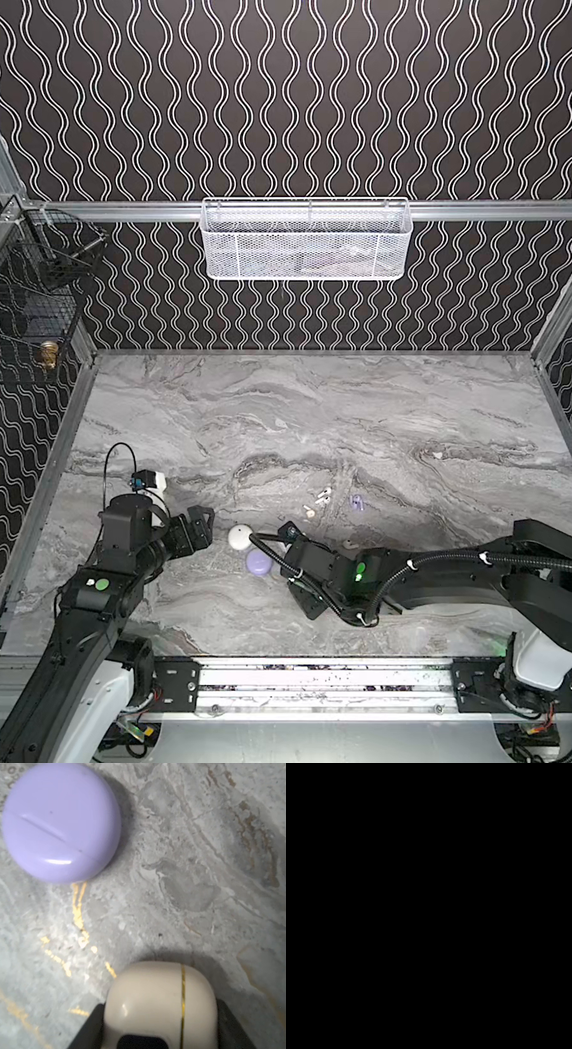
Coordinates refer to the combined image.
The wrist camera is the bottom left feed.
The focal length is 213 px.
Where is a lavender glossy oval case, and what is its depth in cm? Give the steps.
Pixel: (61, 821)
Edges: (2, 821), (121, 821)
Span in the image = 121 - 2 = 119 px
Real span ≈ 4.7 cm
Depth = focal length * real span / span in the image = 213 * 4.7 / 119 = 8.4 cm
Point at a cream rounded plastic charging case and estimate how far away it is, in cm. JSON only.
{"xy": [154, 994], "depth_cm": 7.6}
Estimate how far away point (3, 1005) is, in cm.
10.1
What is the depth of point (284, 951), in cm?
9.9
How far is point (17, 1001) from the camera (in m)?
0.101
